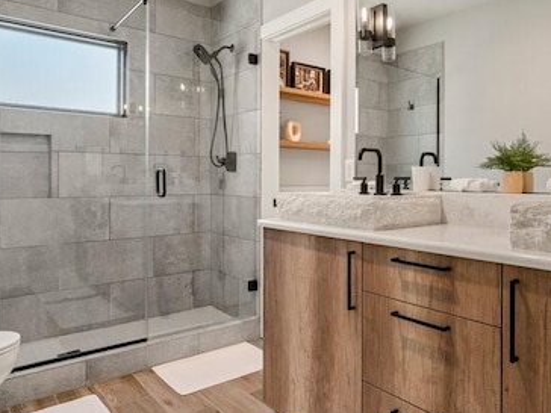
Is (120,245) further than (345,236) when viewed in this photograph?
Yes

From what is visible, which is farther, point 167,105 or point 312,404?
point 167,105

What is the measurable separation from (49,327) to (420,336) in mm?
2387

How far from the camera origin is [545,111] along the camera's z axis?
4.80ft

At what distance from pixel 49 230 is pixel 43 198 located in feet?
0.64

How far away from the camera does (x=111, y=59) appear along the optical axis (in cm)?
312

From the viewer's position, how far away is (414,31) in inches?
76.9

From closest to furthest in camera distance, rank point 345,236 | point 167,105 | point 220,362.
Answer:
point 345,236 → point 220,362 → point 167,105

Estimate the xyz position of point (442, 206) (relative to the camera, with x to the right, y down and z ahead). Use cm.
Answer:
(72, 0, 179)

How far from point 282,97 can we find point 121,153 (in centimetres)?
114

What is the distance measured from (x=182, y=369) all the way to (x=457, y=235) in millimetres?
1891

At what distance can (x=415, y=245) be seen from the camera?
126cm

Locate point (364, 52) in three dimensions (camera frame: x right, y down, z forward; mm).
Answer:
(467, -806, 2198)

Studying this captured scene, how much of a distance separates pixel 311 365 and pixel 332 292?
328mm

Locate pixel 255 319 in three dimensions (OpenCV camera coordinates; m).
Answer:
(-0.11, 0.76, 3.15)

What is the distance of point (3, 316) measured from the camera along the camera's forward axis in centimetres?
284

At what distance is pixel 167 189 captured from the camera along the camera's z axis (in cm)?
327

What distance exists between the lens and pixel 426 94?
194 cm

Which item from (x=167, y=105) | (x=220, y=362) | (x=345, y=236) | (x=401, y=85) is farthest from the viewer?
(x=167, y=105)

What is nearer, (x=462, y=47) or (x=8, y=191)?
(x=462, y=47)

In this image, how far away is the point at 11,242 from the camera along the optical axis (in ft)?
9.39

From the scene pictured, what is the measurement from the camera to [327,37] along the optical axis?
11.3 feet

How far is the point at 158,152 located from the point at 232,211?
661 mm
